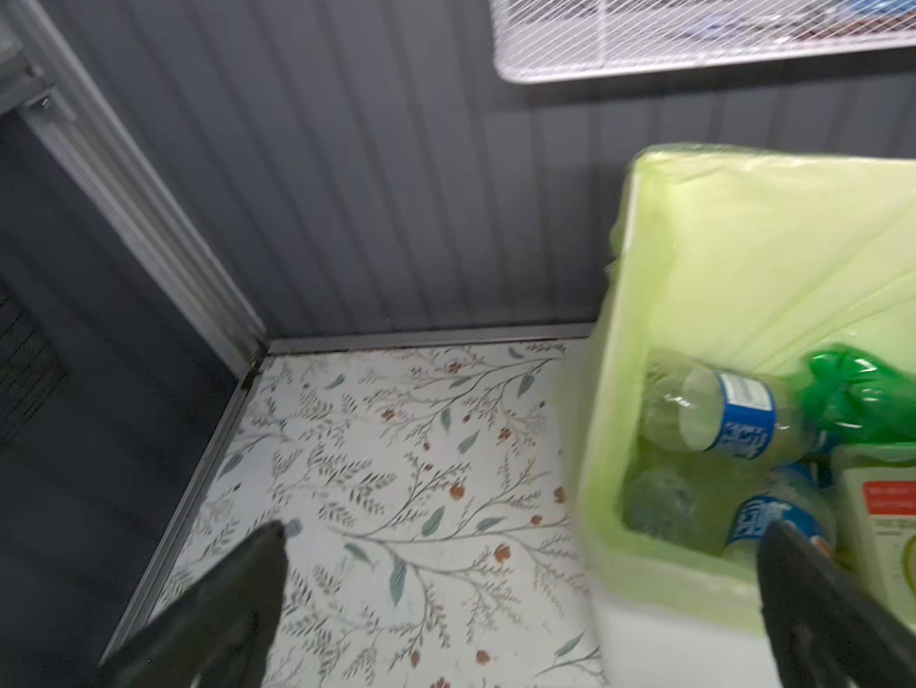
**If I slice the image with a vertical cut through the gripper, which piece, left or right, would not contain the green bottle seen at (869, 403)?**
left

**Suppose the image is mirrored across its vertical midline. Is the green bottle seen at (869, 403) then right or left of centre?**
left

